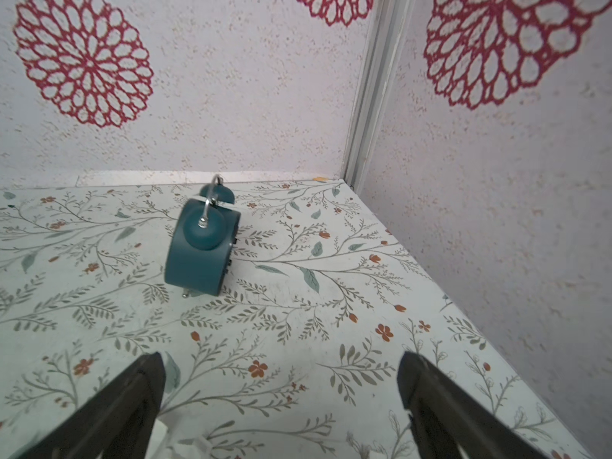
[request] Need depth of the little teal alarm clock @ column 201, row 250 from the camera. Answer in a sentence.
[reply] The camera sees the little teal alarm clock @ column 201, row 250 at a depth of 23 centimeters.
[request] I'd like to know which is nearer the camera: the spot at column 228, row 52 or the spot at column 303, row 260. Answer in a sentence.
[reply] Weighing the spot at column 228, row 52 against the spot at column 303, row 260 for camera distance, the nearer is the spot at column 303, row 260.
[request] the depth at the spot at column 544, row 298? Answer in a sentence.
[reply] The camera is separated from the spot at column 544, row 298 by 29 centimeters.
